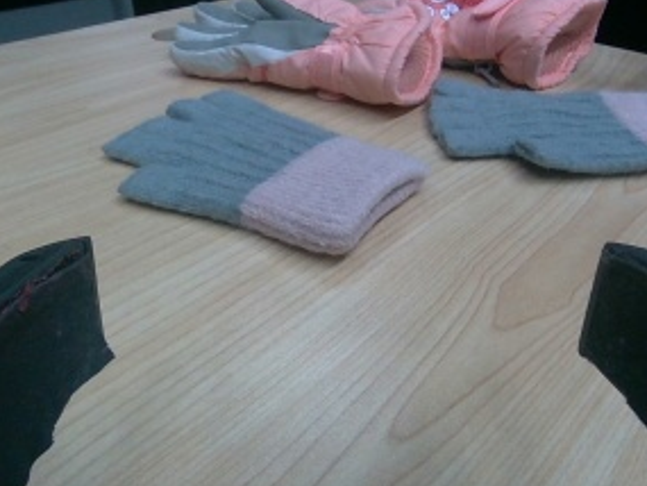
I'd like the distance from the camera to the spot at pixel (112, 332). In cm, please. 16 cm
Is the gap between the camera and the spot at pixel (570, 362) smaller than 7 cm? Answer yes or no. no
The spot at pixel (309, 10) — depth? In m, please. 0.35 m
